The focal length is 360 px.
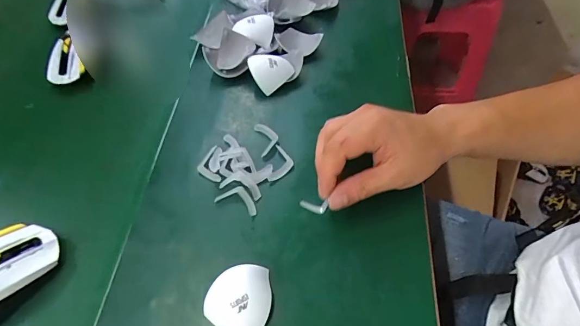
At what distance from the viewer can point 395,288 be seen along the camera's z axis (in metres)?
0.319

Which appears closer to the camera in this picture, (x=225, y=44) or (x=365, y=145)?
(x=365, y=145)

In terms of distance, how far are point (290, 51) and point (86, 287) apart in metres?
0.357

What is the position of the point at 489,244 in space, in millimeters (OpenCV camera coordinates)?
(262, 107, 458)

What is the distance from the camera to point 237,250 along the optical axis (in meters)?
0.351

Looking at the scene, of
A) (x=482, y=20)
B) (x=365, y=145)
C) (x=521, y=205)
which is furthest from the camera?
(x=521, y=205)

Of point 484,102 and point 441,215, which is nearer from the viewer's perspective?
point 484,102

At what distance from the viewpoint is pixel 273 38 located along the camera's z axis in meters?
0.492

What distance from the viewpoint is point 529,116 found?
0.365 m

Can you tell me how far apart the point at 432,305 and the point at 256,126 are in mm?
266

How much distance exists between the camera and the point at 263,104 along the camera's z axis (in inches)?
17.81

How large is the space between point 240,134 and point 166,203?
0.117m

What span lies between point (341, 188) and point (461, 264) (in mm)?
240

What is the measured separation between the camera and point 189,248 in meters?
0.351

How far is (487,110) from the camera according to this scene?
0.360 m

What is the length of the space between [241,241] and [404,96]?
293 mm

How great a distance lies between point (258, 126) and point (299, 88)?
8.1cm

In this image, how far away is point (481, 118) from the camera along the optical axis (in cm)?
35.3

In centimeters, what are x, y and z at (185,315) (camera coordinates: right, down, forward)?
(-9.4, 13.7, 31.7)

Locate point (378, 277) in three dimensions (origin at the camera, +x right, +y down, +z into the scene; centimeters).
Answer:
(8.3, 10.7, 32.7)

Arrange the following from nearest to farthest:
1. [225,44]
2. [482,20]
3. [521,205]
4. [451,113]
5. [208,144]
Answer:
[451,113] → [208,144] → [225,44] → [482,20] → [521,205]

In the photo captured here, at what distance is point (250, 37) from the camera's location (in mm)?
485

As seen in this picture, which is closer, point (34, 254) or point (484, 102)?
point (34, 254)
